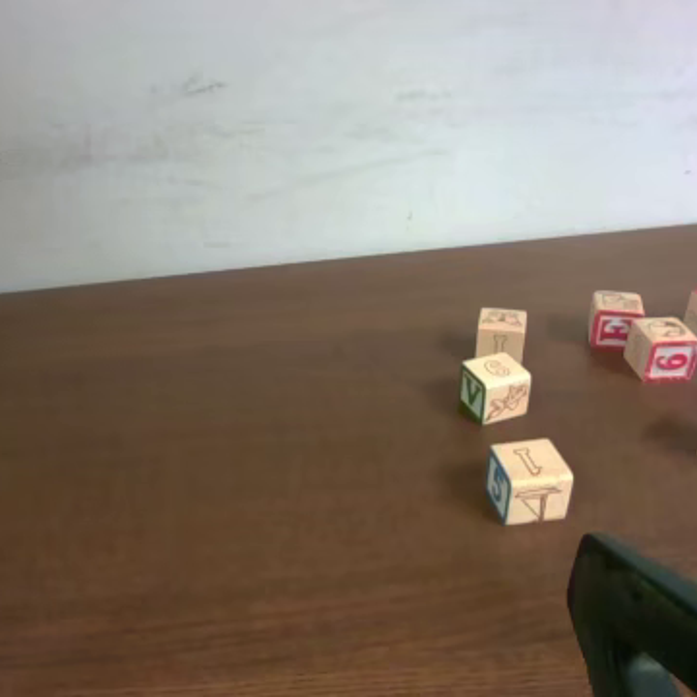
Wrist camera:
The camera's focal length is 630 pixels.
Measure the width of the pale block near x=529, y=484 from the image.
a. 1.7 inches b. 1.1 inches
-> a.
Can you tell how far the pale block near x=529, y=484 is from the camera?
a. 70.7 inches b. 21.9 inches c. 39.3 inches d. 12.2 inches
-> d.
